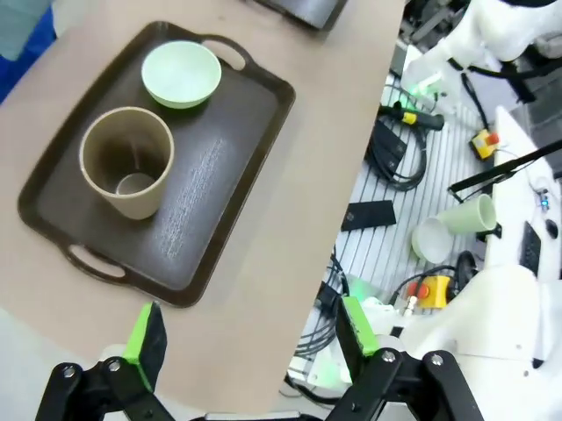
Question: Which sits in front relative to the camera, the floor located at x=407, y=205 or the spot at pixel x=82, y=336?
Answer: It looks like the spot at pixel x=82, y=336 is nearer.

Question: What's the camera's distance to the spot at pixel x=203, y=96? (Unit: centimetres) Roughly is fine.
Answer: Approximately 41 centimetres.

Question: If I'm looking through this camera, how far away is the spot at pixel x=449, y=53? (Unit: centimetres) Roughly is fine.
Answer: It's about 72 centimetres away.

